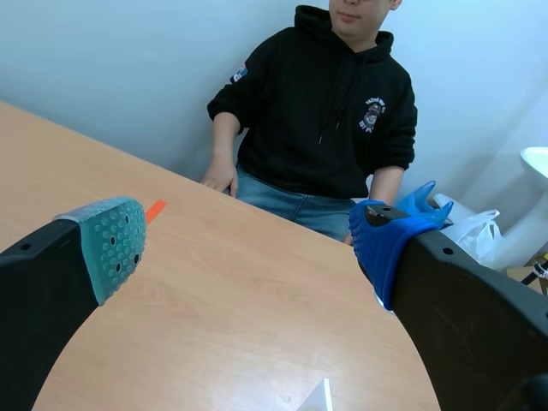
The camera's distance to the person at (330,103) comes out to 87 cm.
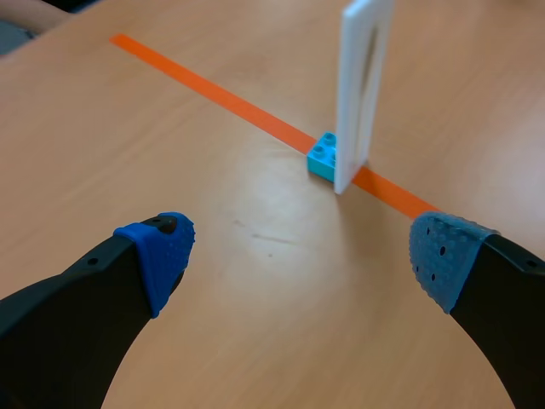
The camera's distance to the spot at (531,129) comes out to 28 cm.
